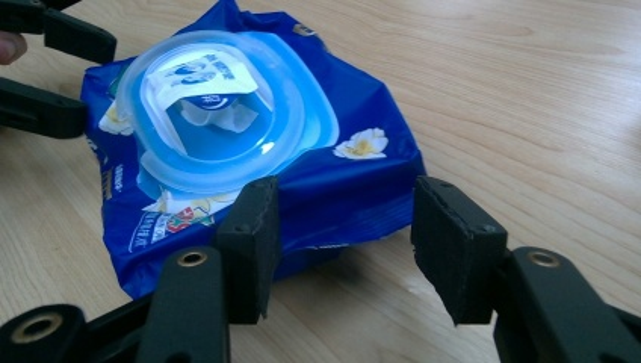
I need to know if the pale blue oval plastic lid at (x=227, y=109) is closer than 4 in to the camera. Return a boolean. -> false
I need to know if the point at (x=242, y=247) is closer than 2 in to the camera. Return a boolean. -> false
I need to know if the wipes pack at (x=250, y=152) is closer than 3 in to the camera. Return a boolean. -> false
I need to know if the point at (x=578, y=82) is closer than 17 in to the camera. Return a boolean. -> true
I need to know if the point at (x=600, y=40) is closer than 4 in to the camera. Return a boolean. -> false
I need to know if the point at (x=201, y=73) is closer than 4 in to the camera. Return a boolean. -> false
